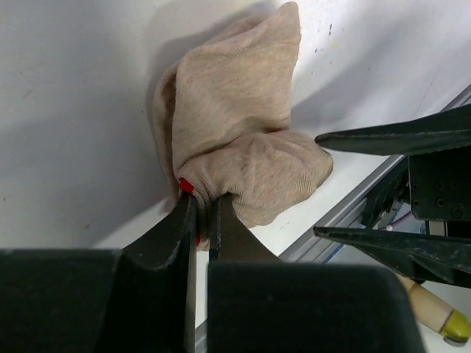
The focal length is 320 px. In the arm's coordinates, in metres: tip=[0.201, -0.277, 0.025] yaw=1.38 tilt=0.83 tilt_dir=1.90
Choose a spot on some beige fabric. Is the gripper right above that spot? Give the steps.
Beige fabric: at (222, 102)
Spot straight below the gripper: (186, 180)
Error right in the image ≈ 0.012 m
Error up in the image ≈ 0.041 m
Image right, in the arm's axes = (cos(yaw), sin(yaw)) = (cos(1.38), sin(1.38)) = (0.190, 0.982)
Image up, in the arm's axes = (-sin(yaw), cos(yaw)) = (-0.982, 0.190)
Move = error right * image right + error up * image up = 0.012 * (0.190, 0.982) + 0.041 * (-0.982, 0.190) = (-0.038, 0.020) m
Goal = tip + move = (0.201, -0.277) + (-0.038, 0.020) = (0.163, -0.257) m
Length of the move = sqrt((-0.038)^2 + 0.020^2) = 0.043 m
Lined up (within 0.02 m)? 0.043 >= 0.02, so no
